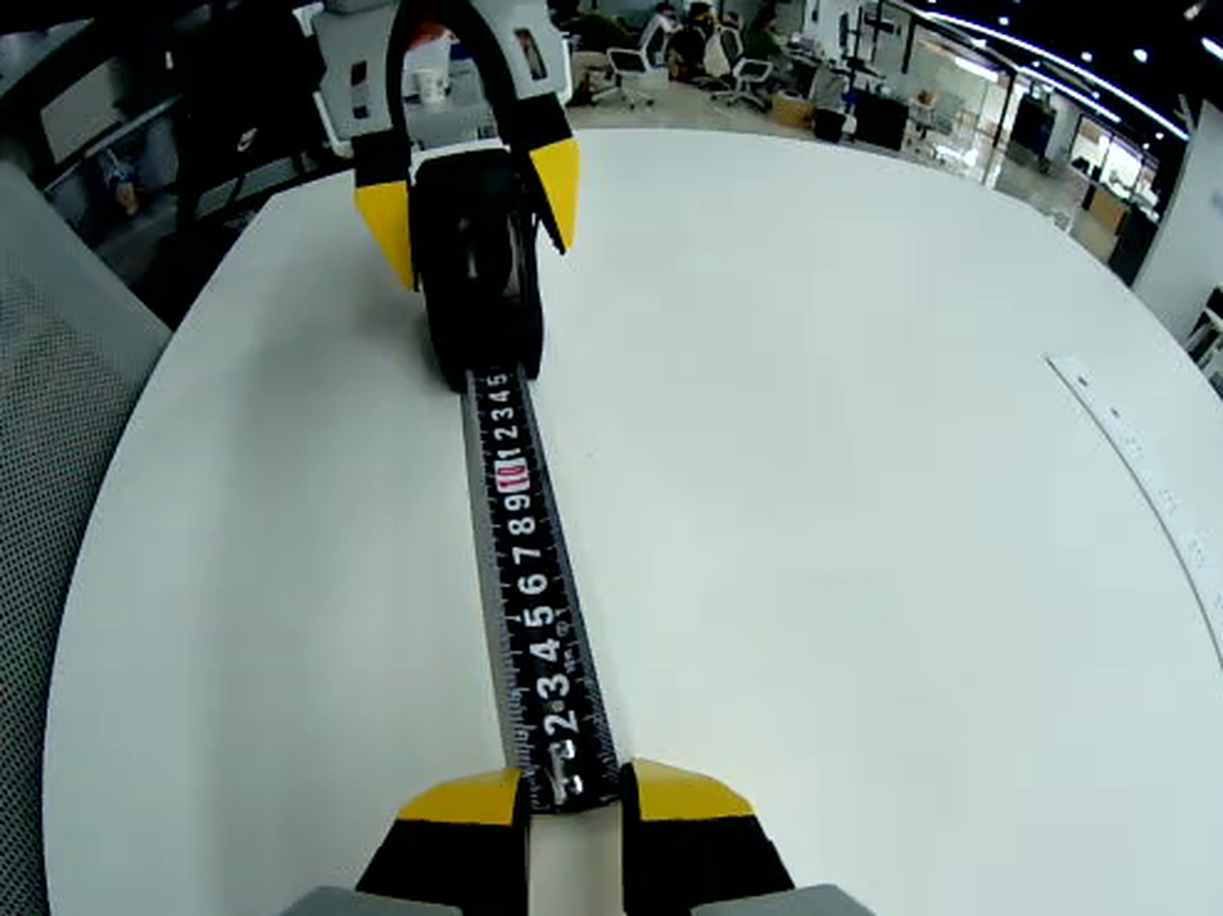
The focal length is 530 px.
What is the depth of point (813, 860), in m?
0.108
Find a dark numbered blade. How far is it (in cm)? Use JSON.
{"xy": [548, 684], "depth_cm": 12.8}
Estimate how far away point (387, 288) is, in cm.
26.5
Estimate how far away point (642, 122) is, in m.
2.815
